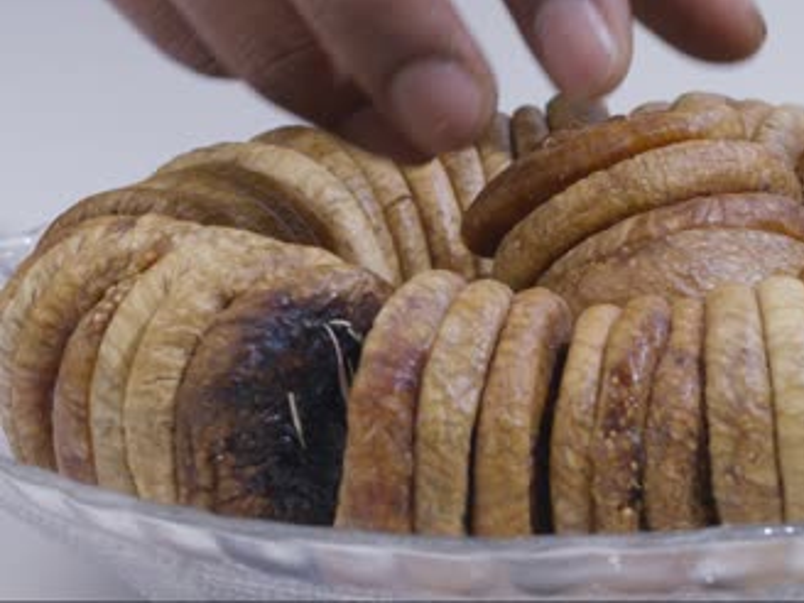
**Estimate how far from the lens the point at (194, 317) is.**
39.2 cm

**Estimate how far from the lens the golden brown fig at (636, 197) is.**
43.1 cm

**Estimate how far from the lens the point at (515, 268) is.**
44.1 cm

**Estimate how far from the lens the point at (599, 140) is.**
43.9 cm

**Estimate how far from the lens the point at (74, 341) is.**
40.0 cm

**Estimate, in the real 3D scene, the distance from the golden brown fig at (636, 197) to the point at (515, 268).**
2.3 cm

